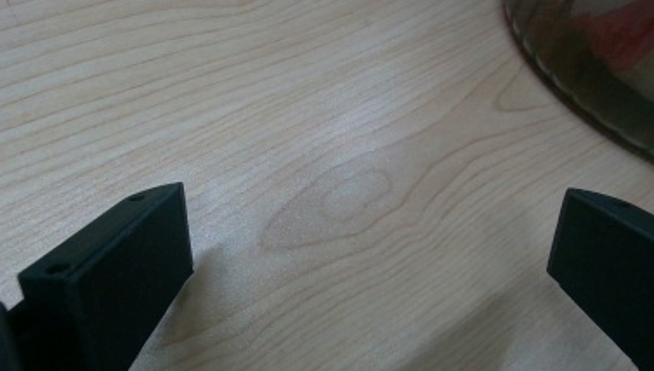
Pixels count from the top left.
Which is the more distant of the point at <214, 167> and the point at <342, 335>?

the point at <214, 167>

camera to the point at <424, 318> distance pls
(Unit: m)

0.099m

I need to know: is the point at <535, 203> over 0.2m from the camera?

no

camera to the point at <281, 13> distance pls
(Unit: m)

0.152m

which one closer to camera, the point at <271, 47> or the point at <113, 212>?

the point at <113, 212>

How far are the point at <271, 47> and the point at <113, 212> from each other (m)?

0.092m

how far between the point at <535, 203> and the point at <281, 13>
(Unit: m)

0.118m

